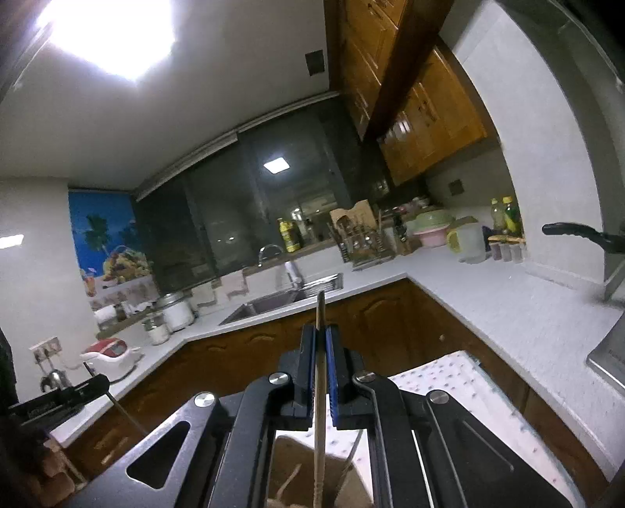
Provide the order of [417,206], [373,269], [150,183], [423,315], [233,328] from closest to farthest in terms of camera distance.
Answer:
[423,315], [233,328], [373,269], [417,206], [150,183]

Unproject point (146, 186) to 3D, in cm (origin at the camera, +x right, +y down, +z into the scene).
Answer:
(-175.3, -84.2, 190.3)

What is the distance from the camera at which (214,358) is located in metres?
1.351

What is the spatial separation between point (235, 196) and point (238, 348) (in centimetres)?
125.7

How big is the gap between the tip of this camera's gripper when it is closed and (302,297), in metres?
1.325

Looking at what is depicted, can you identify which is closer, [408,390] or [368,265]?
[408,390]

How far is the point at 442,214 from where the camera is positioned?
1.369 meters

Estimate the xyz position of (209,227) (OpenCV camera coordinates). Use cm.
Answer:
(-95.5, -36.6, 197.1)

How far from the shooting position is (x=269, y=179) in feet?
6.111

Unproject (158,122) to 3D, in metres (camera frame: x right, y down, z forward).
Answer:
(-1.149, -1.051, 1.209)

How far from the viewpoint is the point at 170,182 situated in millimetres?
1931

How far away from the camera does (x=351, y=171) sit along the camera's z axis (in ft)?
5.853

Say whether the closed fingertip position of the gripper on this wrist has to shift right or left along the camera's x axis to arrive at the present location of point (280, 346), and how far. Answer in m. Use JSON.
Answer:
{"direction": "left", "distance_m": 0.207}

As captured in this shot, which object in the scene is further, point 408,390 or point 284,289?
point 284,289

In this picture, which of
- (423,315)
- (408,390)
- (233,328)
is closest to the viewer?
(408,390)

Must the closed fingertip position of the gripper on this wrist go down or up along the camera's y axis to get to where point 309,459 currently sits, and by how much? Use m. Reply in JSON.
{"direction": "down", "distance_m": 0.187}

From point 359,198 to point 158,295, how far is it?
207.0 centimetres

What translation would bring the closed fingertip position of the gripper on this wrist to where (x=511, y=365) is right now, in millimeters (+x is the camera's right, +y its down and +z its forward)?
(374, 151, 194)

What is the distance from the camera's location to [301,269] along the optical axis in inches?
68.54

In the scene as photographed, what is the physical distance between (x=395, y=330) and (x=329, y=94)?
73.89 inches

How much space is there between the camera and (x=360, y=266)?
5.182 ft

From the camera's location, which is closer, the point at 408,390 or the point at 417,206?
the point at 408,390

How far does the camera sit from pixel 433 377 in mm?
452

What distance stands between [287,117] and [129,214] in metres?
1.789

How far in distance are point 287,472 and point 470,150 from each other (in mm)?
1103

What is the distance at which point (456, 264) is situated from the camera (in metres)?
0.945

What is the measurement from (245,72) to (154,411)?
207.0 centimetres
